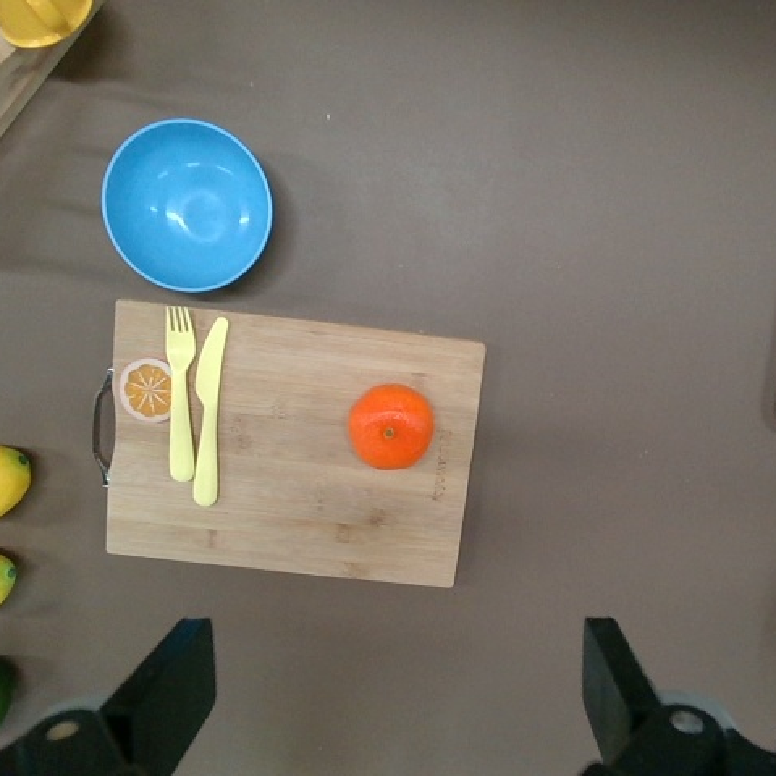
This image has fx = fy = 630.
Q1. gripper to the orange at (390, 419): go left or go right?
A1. Left

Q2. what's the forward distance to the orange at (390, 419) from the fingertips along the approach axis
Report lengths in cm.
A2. 35.5 cm

